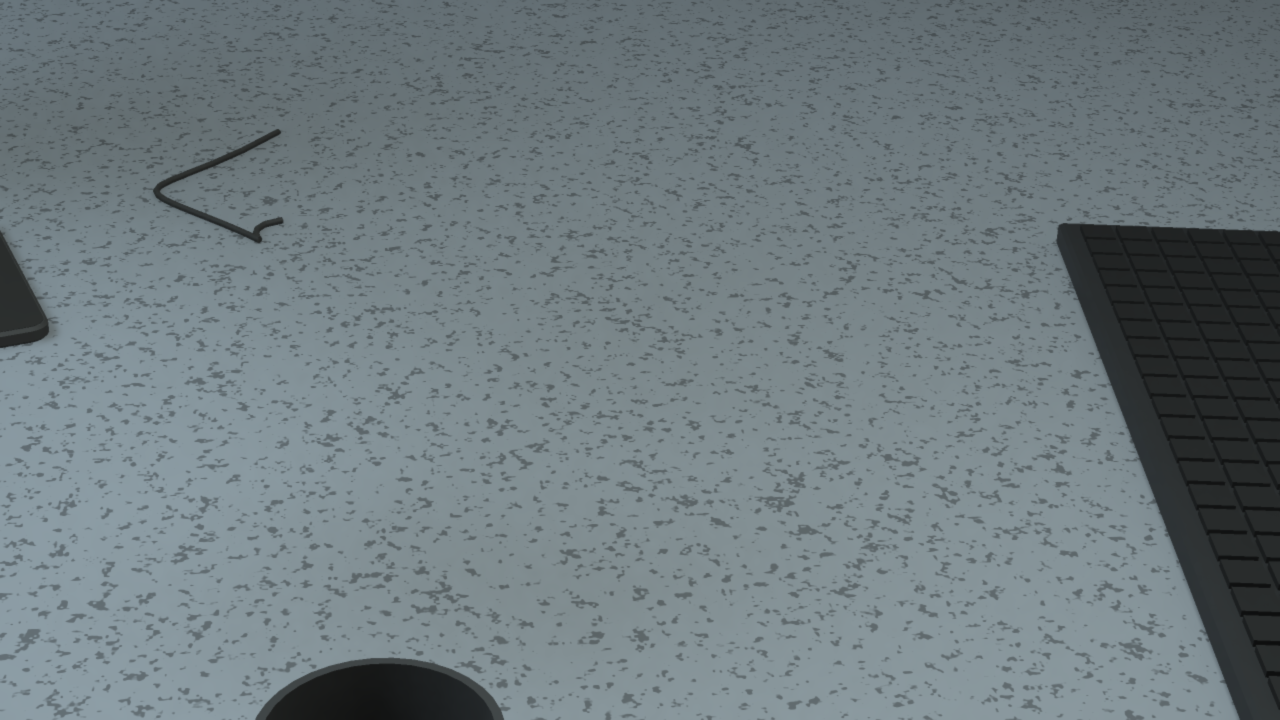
Range to the point at x=221, y=222? I need it in inches. Just the number. 43.0
So how far is the point at x=519, y=63 from the point at x=231, y=647? I need it in inches. Just the number. 25.6
the depth at the point at x=279, y=37? I need it in inches. Just the number. 53.7
distance camera the point at x=741, y=102
I need it in inches. Just the number. 50.6
Roughly how far is the point at x=369, y=212 from the point at x=1113, y=318 in the actual scene? I need it in inches. Just the number. 15.8
How far back from the lens is the point at x=231, y=647? I need it in inches. Just the number. 30.0
Checking: how far is the point at x=221, y=222 from the point at x=279, y=37? I need it in inches. Just the number. 12.1
Check which of the point at x=1113, y=318 and the point at x=519, y=63 is farther from the camera. point at x=519, y=63
